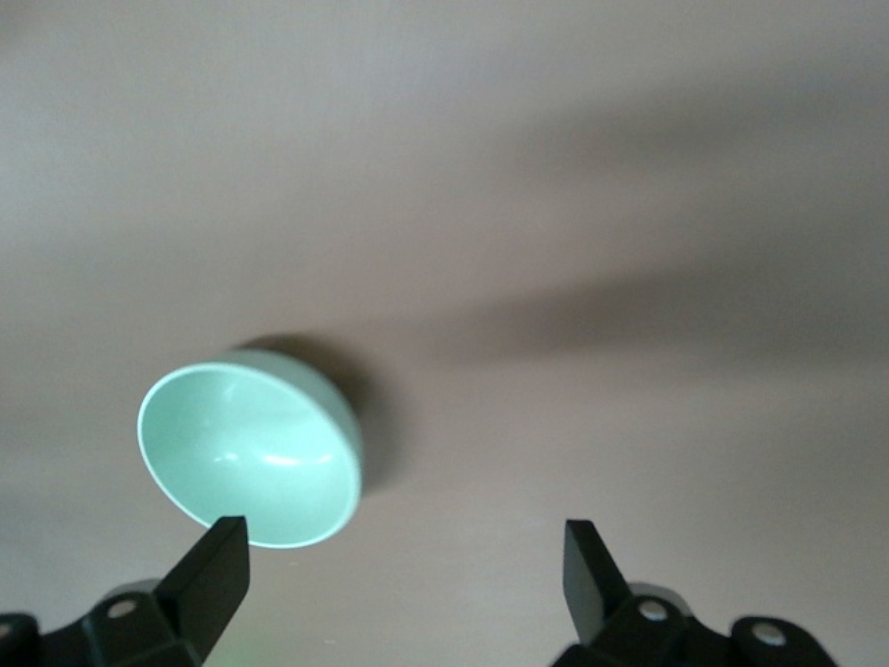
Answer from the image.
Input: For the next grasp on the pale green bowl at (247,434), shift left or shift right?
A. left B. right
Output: A. left
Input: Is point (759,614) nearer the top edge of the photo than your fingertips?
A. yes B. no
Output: B. no
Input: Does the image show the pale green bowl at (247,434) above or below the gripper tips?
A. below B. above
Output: B. above
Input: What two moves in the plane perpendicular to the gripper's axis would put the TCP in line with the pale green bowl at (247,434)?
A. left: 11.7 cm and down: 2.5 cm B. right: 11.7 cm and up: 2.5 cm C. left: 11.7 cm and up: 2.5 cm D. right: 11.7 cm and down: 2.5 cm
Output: A. left: 11.7 cm and down: 2.5 cm
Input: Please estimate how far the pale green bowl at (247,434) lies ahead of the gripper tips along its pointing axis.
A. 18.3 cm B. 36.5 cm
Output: A. 18.3 cm
